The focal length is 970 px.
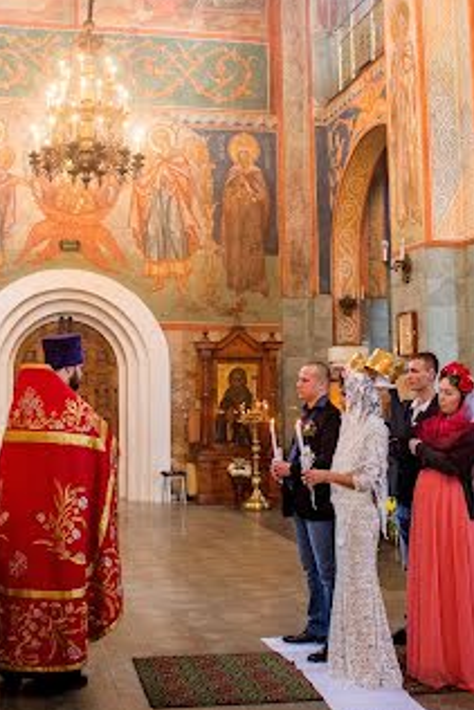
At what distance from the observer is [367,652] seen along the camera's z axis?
5021mm

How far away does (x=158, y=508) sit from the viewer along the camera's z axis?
14213mm

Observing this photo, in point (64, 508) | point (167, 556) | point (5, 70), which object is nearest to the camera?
point (64, 508)

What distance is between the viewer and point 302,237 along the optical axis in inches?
635

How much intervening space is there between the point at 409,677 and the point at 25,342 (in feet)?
42.5

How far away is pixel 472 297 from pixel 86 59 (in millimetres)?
6541

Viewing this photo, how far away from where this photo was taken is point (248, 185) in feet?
52.8

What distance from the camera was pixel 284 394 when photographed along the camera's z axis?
15810 millimetres

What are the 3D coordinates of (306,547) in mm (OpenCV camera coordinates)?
(403, 1120, 5878)

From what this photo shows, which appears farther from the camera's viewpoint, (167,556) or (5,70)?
(5,70)

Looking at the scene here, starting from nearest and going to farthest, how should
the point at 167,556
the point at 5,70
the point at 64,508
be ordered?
the point at 64,508
the point at 167,556
the point at 5,70

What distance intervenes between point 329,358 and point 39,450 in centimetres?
1067

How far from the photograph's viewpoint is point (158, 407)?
50.8 feet

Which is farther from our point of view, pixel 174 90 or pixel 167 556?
pixel 174 90

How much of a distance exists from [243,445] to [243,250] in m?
3.19

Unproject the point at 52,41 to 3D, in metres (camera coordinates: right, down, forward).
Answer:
(-3.05, -5.19, 15.55)

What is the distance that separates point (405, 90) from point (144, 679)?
7.38 meters

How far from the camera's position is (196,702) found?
15.8 ft

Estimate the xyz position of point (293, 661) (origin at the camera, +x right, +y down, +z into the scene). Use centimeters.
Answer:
(30, 168, 556)

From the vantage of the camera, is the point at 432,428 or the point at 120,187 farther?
the point at 120,187

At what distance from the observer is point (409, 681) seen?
5.25 metres

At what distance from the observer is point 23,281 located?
15022 mm

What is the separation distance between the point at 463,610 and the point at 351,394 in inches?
47.0
